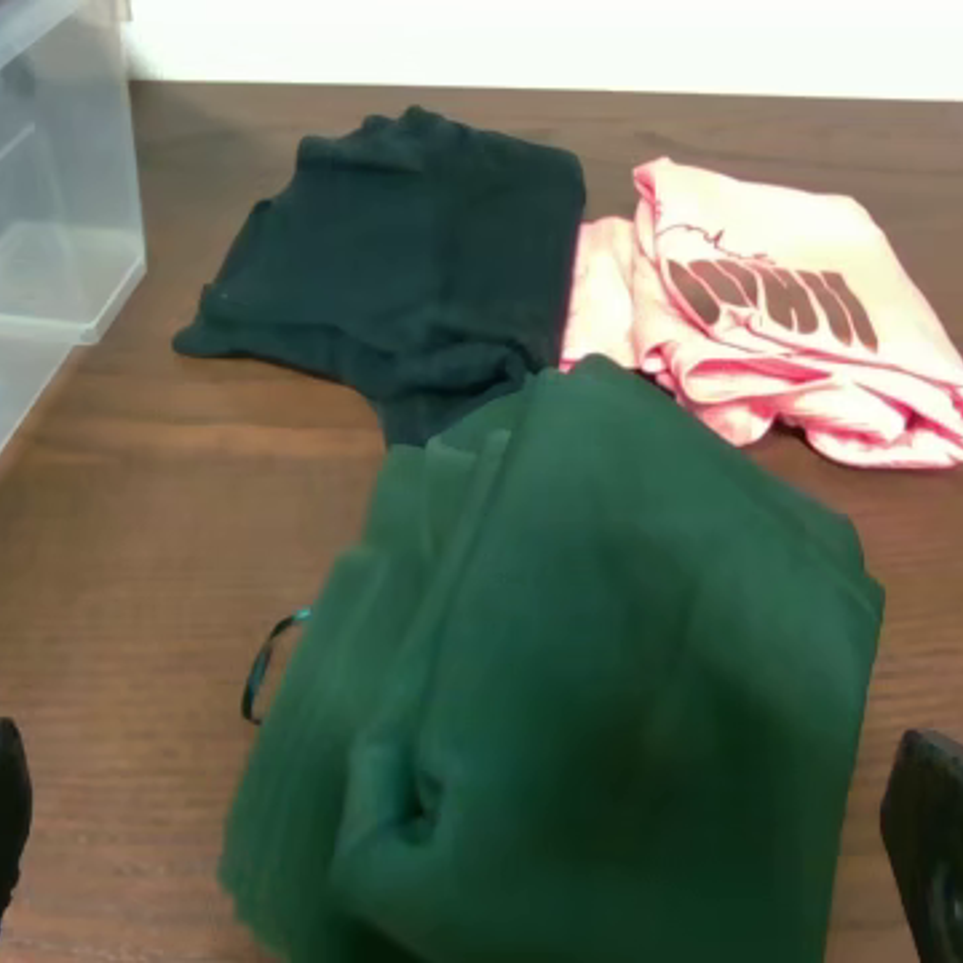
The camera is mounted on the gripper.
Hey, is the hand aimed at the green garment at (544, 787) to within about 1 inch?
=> no
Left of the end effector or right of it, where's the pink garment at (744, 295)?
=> right
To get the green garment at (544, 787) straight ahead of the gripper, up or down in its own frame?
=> down
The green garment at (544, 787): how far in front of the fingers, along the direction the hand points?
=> approx. 2.3 inches
